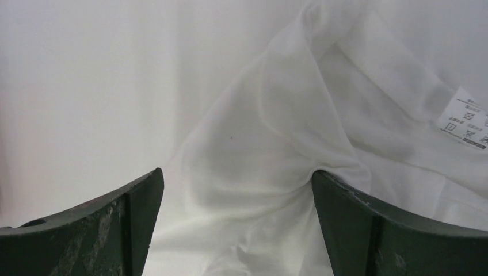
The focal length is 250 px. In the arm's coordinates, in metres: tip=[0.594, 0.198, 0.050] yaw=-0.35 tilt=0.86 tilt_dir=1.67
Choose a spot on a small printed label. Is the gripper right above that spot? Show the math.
Small printed label: pixel (461, 123)
Going straight down, the gripper lands at: (246, 169)
Gap right in the image ≈ 0.109 m
Gap up in the image ≈ 0.032 m
Image right, in the arm's axes = (cos(yaw), sin(yaw)) = (cos(-0.35), sin(-0.35)) = (0.939, -0.343)
Image up, in the arm's axes = (-sin(yaw), cos(yaw)) = (0.343, 0.939)
Move = gap right × image right + gap up × image up = 0.109 × (0.939, -0.343) + 0.032 × (0.343, 0.939) = (0.113, -0.007) m
Goal = tip + move = (0.594, 0.198) + (0.113, -0.007) = (0.707, 0.191) m
Distance to move = √(0.113² + (-0.007)²) = 0.113 m
Lined up (within 0.02 m)? 0.113 ≥ 0.02, so no
